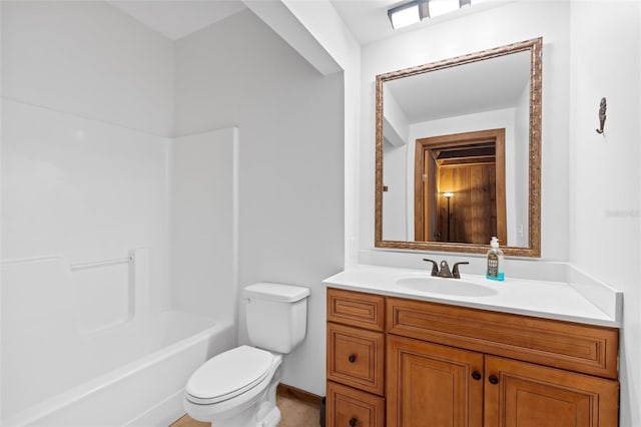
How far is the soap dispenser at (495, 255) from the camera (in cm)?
149.4
